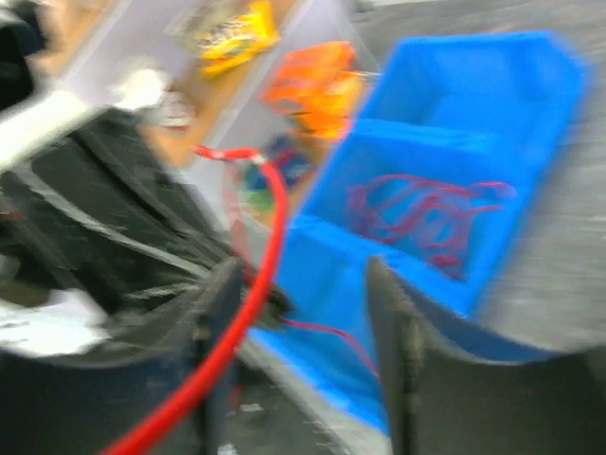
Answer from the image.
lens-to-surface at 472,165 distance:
45 centimeters
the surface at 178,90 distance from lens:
61 centimeters
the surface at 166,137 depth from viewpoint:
54 centimeters
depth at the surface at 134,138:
19 centimeters
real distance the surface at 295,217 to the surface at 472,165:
23 centimeters
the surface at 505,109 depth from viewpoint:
55 centimeters
